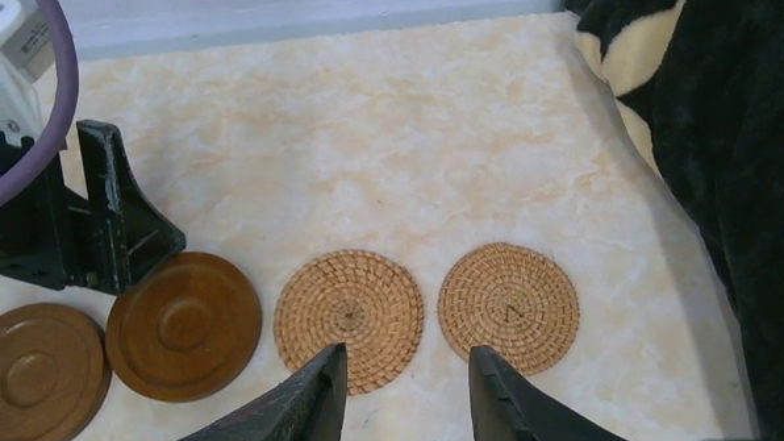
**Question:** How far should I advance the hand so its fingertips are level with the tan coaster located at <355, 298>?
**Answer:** 15.4 centimetres.

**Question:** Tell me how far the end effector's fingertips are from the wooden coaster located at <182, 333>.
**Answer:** I'd put it at 27.2 centimetres.

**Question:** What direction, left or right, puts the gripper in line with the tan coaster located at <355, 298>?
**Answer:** Hmm, left.

